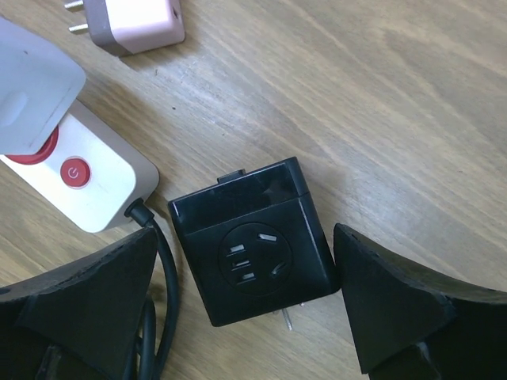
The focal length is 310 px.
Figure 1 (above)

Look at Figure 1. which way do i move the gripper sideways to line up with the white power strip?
left

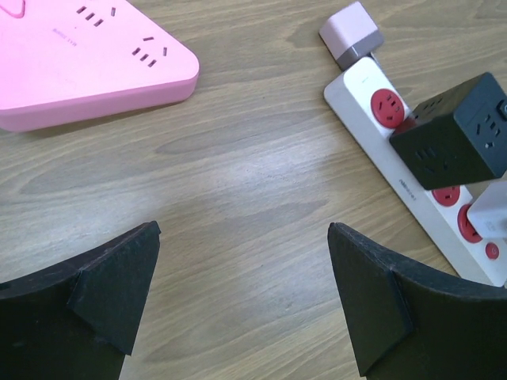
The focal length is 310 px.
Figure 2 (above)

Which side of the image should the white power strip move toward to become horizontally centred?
left

